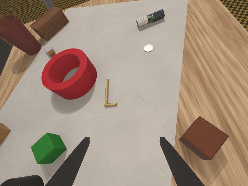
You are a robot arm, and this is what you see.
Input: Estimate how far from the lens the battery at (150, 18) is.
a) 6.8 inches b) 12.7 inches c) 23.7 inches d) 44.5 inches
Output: b) 12.7 inches
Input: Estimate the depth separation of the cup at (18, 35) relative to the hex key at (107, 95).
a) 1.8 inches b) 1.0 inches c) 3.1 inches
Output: c) 3.1 inches
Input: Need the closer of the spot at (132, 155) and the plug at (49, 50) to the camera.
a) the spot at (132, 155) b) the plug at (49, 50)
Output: a) the spot at (132, 155)
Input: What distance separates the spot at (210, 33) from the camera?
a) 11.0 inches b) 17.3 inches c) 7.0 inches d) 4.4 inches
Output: a) 11.0 inches
